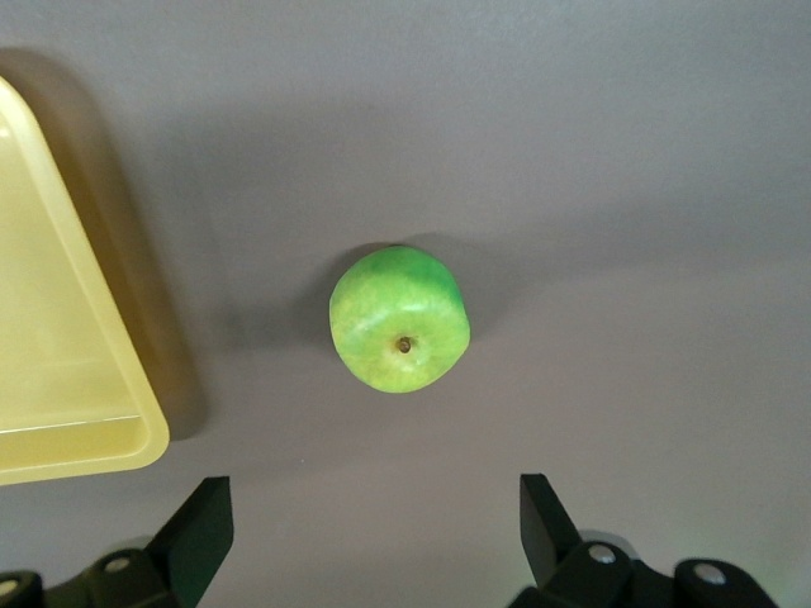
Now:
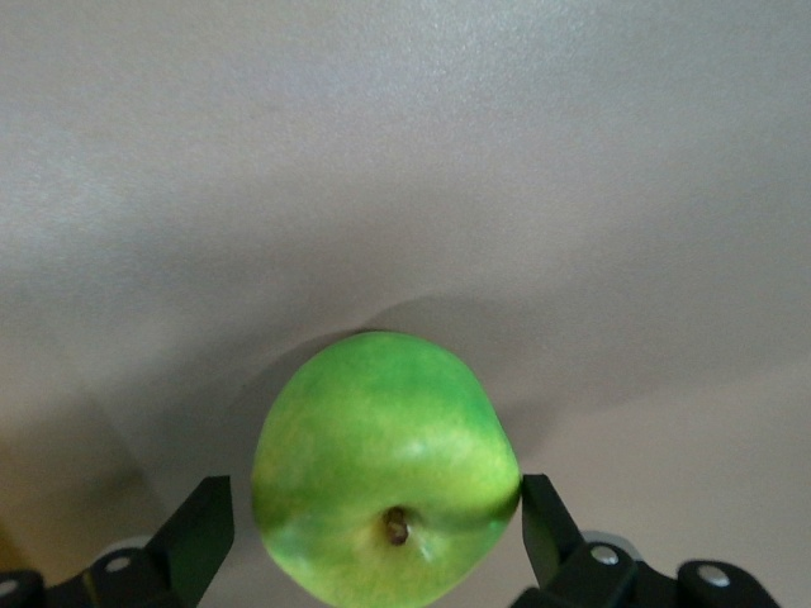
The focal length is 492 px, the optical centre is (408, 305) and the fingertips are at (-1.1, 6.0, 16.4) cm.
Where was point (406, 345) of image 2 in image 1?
[424, 256]
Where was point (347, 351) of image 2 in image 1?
[394, 253]
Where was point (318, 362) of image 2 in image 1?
[377, 256]
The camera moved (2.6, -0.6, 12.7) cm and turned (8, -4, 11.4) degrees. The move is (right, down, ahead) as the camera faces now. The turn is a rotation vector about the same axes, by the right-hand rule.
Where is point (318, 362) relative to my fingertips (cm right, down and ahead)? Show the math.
Same point in image 1: (377, 256)
Lens distortion: small
With the camera's turn undone = (377, 256) rotated by (-8, 4, -11.4) degrees = (409, 328)
Shift in x = 409 - 318 = 91 px
Pixels from centre = 409 - 408 = 1 px
Depth = (focal length * move right - pixels from centre * move ahead) / shift = (492 * 2.6 - 1 * 12.7) / 91 = (1279.2 - 12.7) / 91 = 1266.5 / 91 = 13.9 cm
Right of the camera = (x - centre x) * depth / focal length = (318 - 408) * 13.9 / 492 = -2.5 cm
Down from the camera = (y - centre y) * depth / focal length = (362 - 305) * 13.9 / 492 = 1.6 cm
From the fingertips = (right, down, depth) - fingertips = (-2.5, 1.6, 13.9) - (-1.1, 6.0, 16.4) = (-1.4, -4.4, -2.5) cm
Is that point where the fingertips would close? no
